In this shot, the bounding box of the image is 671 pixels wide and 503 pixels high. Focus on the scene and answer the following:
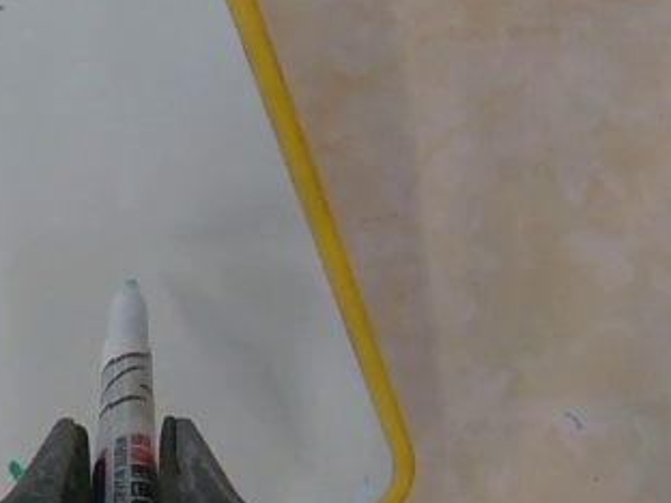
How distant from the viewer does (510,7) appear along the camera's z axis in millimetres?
377

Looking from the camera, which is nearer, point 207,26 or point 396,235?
point 207,26

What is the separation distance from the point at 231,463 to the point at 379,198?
0.13 meters

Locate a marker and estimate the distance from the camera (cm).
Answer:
[123,353], 16.5 cm

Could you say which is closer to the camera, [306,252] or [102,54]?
[102,54]

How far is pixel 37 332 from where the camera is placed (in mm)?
228

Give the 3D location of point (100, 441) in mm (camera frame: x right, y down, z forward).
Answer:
(-35, 29, 135)

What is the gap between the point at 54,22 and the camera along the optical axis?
196 millimetres

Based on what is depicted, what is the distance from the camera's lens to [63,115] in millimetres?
205

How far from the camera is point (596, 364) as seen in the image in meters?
0.32

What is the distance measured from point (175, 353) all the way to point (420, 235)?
130mm

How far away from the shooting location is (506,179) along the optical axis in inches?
13.71

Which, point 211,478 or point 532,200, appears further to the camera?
point 532,200

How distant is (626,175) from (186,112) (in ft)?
0.61

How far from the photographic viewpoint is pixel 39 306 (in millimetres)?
225

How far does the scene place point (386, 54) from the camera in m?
0.38

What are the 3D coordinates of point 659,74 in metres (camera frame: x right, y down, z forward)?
(0.111, -0.062, 0.358)

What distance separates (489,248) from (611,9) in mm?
105
